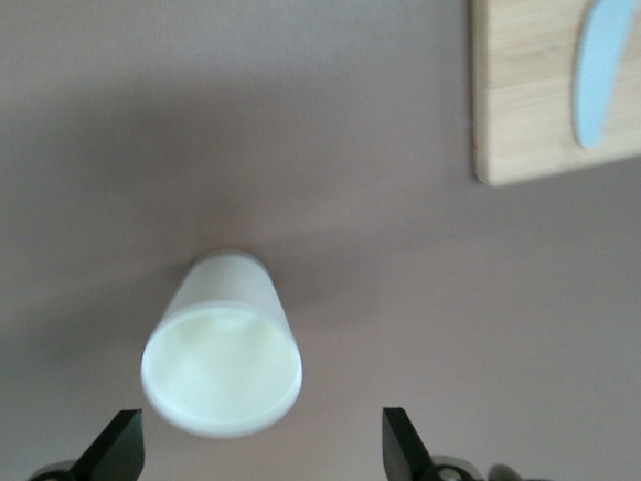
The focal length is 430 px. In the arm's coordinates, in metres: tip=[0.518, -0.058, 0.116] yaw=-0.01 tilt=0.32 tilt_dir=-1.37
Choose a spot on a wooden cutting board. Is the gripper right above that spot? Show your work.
Wooden cutting board: pixel (524, 34)
Spot straight below the gripper: (258, 275)
Error right in the picture ≈ 0.145 m
Error up in the picture ≈ 0.137 m
Picture right, in the arm's axes = (cos(yaw), sin(yaw)) = (cos(-0.01), sin(-0.01)) = (1.000, -0.010)
Picture up, in the arm's axes = (-sin(yaw), cos(yaw)) = (0.010, 1.000)
Move = error right × picture right + error up × picture up = 0.145 × (1.000, -0.010) + 0.137 × (0.010, 1.000) = (0.146, 0.136) m
Target = tip + move = (0.518, -0.058) + (0.146, 0.136) = (0.664, 0.078) m
Length of the move = √(0.146² + 0.136²) = 0.200 m
Lined up (within 0.02 m)? 0.200 ≥ 0.02, so no
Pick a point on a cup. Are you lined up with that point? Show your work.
Cup: pixel (220, 364)
Spot straight below the gripper: (258, 275)
Error right in the picture ≈ -0.026 m
Error up in the picture ≈ -0.041 m
Picture right, in the arm's axes = (cos(yaw), sin(yaw)) = (cos(-0.01), sin(-0.01)) = (1.000, -0.010)
Picture up, in the arm's axes = (-sin(yaw), cos(yaw)) = (0.010, 1.000)
Move = error right × picture right + error up × picture up = -0.026 × (1.000, -0.010) + (-0.041) × (0.010, 1.000) = (-0.026, -0.041) m
Target = tip + move = (0.518, -0.058) + (-0.026, -0.041) = (0.492, -0.099) m
Length of the move = √((-0.026)² + (-0.041)²) = 0.049 m
Lined up (within 0.02 m)? 0.049 ≥ 0.02, so no
